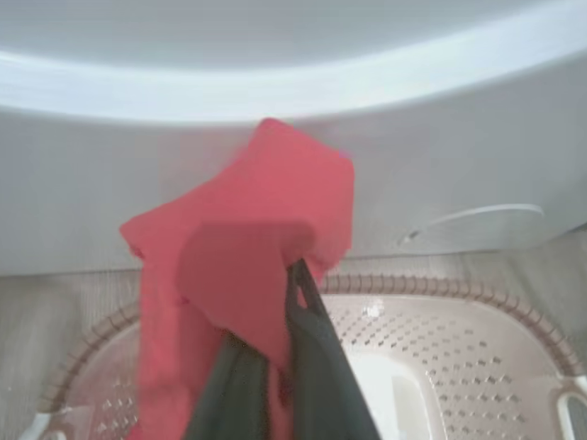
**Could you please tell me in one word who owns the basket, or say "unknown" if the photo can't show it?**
Unknown

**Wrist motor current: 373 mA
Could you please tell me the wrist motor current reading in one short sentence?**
The wrist motor current is 373 mA.

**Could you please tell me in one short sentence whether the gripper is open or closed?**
The gripper looks closed on a piece of fabric.

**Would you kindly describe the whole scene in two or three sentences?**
A dark gripper is holding up a piece of red fabric in the middle of the view. Below it is a pale basket with small holes and a braided-looking rim. Behind them is a smooth, light grey surface with a bright curved band across it.

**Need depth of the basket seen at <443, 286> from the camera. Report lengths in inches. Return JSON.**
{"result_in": 8.5}

